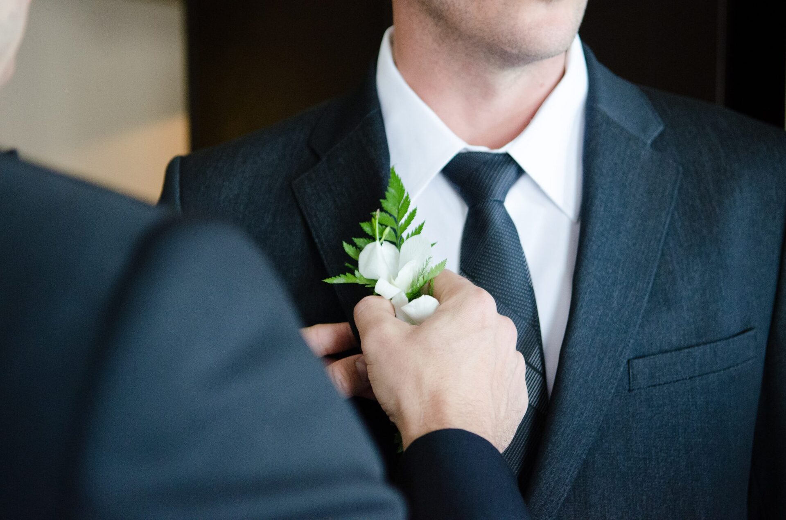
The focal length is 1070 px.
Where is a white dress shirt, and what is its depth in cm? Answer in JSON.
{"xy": [524, 200], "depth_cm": 81.0}
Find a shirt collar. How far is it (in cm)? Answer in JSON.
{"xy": [527, 148], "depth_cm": 80.4}
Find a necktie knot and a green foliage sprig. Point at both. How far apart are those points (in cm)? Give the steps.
Necktie knot: at (482, 175), depth ≈ 79.9 cm
Green foliage sprig: at (392, 233), depth ≈ 73.1 cm
Offset in the image plane ≈ 8.1 cm
Depth offset = 79.9 − 73.1 = 6.8 cm
Straight-line distance = √(offset in the image plane² + depth offset²) = √(8.1² + 6.8²) = 10.6 cm
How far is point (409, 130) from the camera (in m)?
0.84
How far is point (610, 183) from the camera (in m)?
0.79
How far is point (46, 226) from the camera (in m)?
0.44
